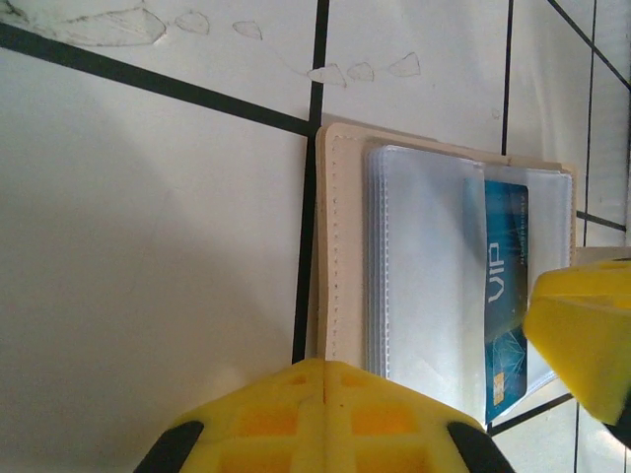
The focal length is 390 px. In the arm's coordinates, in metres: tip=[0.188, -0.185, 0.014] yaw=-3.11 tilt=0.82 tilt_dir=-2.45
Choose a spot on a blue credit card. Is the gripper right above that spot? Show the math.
Blue credit card: at (507, 199)
Spot straight below the gripper: (301, 373)
Offset right in the image ≈ 0.085 m
Offset up in the image ≈ 0.048 m
Image right, in the arm's axes = (cos(yaw), sin(yaw)) = (cos(-3.11), sin(-3.11)) = (-1.000, -0.032)
Image up, in the arm's axes = (-sin(yaw), cos(yaw)) = (0.032, -1.000)
Move = offset right × image right + offset up × image up = 0.085 × (-1.000, -0.032) + 0.048 × (0.032, -1.000) = (-0.083, -0.051) m
Goal = tip + move = (0.188, -0.185) + (-0.083, -0.051) = (0.105, -0.236) m
Length of the move = √((-0.083)² + (-0.051)²) = 0.097 m
Lined up (within 0.02 m)? 0.097 ≥ 0.02, so no
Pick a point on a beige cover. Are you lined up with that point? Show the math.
Beige cover: at (342, 143)
Spot straight below the gripper: (301, 373)
Offset right in the image ≈ 0.008 m
Offset up in the image ≈ 0.059 m
Image right, in the arm's axes = (cos(yaw), sin(yaw)) = (cos(-3.11), sin(-3.11)) = (-1.000, -0.032)
Image up, in the arm's axes = (-sin(yaw), cos(yaw)) = (0.032, -1.000)
Move = offset right × image right + offset up × image up = 0.008 × (-1.000, -0.032) + 0.059 × (0.032, -1.000) = (-0.006, -0.059) m
Goal = tip + move = (0.188, -0.185) + (-0.006, -0.059) = (0.182, -0.244) m
Length of the move = √((-0.006)² + (-0.059)²) = 0.059 m
Lined up (within 0.02 m)? 0.059 ≥ 0.02, so no
